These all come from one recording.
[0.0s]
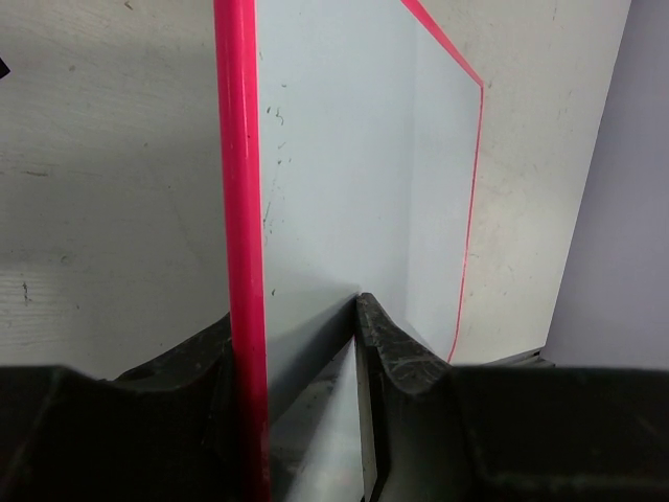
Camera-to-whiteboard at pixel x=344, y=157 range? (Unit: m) Estimated at 0.134 m.
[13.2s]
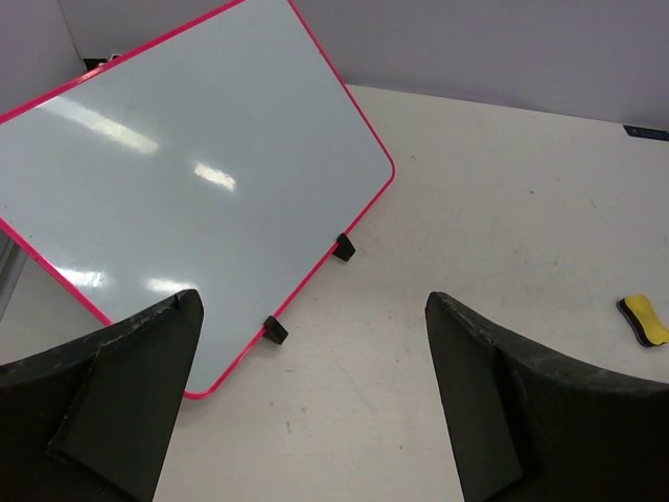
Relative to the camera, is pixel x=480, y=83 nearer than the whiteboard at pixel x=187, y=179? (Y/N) N
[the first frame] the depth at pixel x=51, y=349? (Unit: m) 0.214 m, roughly.
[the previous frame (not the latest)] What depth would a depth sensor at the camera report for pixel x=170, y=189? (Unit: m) Approximately 0.238 m.
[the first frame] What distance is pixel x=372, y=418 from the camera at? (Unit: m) 0.088 m, roughly.
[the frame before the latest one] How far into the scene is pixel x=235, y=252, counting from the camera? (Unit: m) About 0.090 m.
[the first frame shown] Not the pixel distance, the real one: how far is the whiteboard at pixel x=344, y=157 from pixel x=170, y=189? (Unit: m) It's about 0.142 m.
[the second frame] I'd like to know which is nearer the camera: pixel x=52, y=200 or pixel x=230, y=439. Closer: pixel x=52, y=200
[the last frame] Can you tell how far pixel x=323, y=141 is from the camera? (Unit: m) That's 0.529 m.
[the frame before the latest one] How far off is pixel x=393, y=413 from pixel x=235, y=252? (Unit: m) I get 0.048 m.
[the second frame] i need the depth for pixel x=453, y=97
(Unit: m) It's 0.781 m away.
